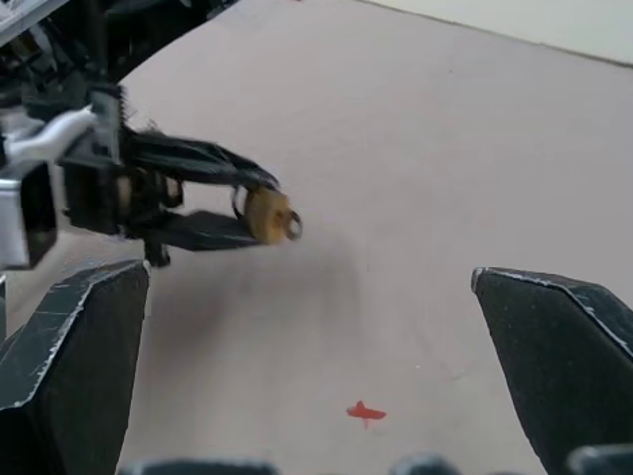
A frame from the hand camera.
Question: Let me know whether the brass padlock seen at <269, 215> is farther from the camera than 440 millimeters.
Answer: No.

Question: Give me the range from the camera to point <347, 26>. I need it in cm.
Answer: 48.2 centimeters.

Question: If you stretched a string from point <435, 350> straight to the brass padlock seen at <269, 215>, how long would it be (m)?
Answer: 0.097 meters.

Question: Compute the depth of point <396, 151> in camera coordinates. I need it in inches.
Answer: 13.2 inches.

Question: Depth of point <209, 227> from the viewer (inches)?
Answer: 10.0 inches.

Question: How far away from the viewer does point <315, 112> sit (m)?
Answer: 0.402 meters.

